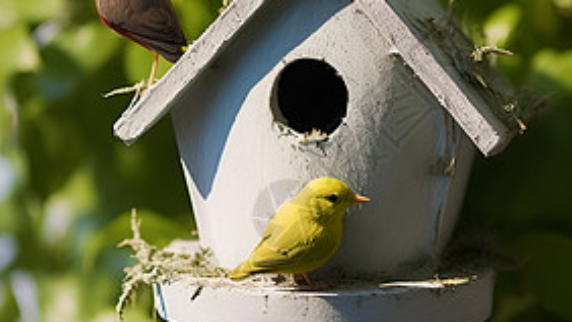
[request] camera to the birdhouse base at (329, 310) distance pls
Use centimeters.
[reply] Looks like 85.9 centimeters.
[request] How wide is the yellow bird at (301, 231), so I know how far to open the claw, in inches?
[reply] Around 1.7 inches, I'd say.
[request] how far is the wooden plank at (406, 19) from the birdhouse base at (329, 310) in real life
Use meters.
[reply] The distance is about 0.183 meters.
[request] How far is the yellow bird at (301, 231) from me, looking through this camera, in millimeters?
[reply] 850 millimeters, roughly.
